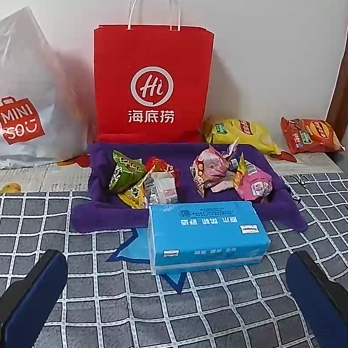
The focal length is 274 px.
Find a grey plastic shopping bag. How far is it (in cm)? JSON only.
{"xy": [17, 99], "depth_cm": 43.0}
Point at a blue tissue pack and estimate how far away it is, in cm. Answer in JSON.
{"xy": [208, 238], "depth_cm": 34.1}
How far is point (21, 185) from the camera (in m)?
0.477
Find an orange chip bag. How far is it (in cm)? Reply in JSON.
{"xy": [312, 135], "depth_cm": 69.3}
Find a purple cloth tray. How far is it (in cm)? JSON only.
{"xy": [101, 214], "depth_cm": 39.0}
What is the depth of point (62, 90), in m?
0.473
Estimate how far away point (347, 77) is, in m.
0.662
